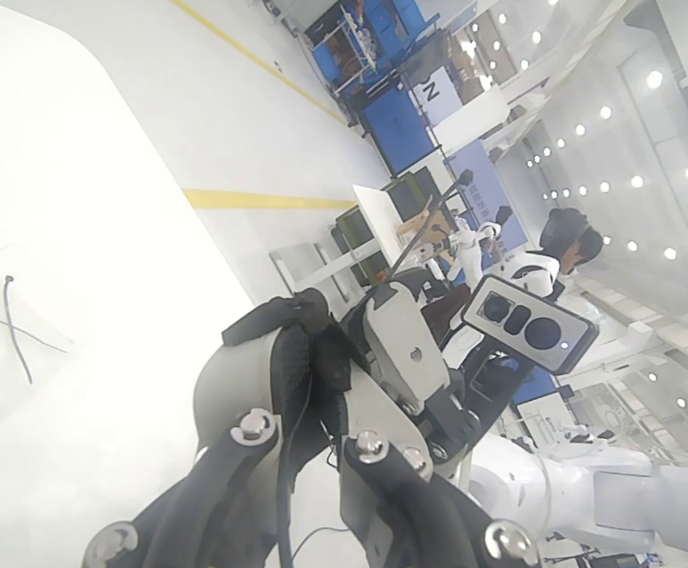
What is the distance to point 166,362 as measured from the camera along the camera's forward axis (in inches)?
16.84

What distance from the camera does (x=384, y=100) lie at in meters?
6.30

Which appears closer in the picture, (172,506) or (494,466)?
(172,506)

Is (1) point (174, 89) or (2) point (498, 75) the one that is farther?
(2) point (498, 75)

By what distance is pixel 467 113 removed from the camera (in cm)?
670.1

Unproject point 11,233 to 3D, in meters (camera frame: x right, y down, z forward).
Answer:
(-0.302, -0.041, 0.351)

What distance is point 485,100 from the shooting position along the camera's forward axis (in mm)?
6774

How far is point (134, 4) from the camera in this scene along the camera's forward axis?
92.84 inches

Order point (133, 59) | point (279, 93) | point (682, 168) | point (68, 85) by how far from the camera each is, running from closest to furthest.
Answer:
point (68, 85) → point (133, 59) → point (279, 93) → point (682, 168)

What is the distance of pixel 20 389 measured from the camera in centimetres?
28.9

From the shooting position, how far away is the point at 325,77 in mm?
6117

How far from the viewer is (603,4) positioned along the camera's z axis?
559.3cm

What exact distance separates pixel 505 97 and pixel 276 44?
154.77 inches

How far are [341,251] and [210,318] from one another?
2.97m

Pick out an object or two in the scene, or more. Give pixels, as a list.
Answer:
- thin black strap (288,487)

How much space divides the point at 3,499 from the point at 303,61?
604.6 cm

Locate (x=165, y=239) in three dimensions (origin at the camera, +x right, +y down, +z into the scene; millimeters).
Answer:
(-243, -53, 535)

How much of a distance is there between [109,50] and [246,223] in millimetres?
965
